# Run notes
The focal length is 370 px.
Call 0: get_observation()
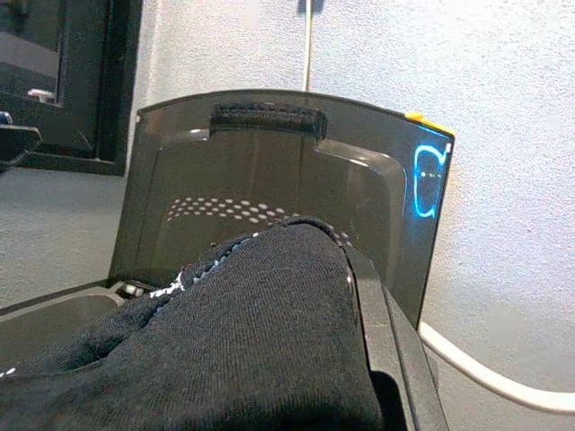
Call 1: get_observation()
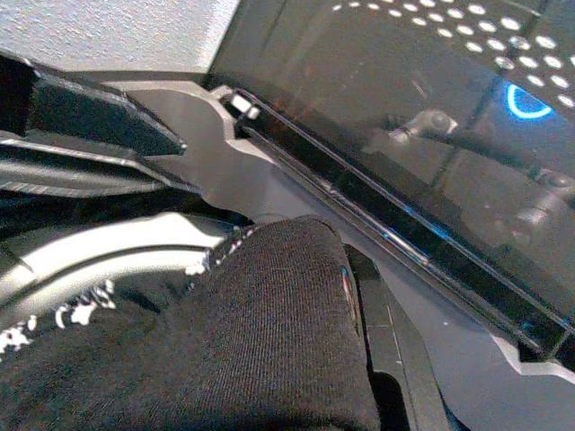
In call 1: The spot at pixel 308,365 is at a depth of 6 cm.
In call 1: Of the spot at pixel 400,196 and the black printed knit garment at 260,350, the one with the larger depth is the spot at pixel 400,196.
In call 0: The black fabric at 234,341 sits 7 cm from the camera.
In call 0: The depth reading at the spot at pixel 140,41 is 71 cm.
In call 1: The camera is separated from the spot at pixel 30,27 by 34 cm.
